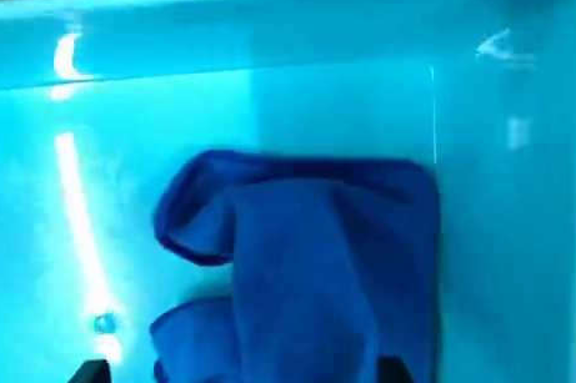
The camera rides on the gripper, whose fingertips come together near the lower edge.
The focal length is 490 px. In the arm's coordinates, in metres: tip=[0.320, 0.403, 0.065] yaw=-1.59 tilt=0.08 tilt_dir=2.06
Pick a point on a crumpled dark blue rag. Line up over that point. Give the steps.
Crumpled dark blue rag: at (304, 307)
Going straight down, the gripper lands at: (254, 343)
Error right in the picture ≈ 0.018 m
Error up in the picture ≈ 0.013 m
Picture right, in the arm's axes = (cos(yaw), sin(yaw)) = (cos(-1.59), sin(-1.59)) = (-0.019, -1.000)
Picture up, in the arm's axes = (-sin(yaw), cos(yaw)) = (1.000, -0.019)
Move = error right × picture right + error up × picture up = 0.018 × (-0.019, -1.000) + 0.013 × (1.000, -0.019) = (0.013, -0.018) m
New position = tip + move = (0.320, 0.403) + (0.013, -0.018) = (0.333, 0.385) m
Length of the move = √(0.013² + (-0.018)²) = 0.022 m
Lined up already (within 0.02 m)? 0.022 ≥ 0.02, so no
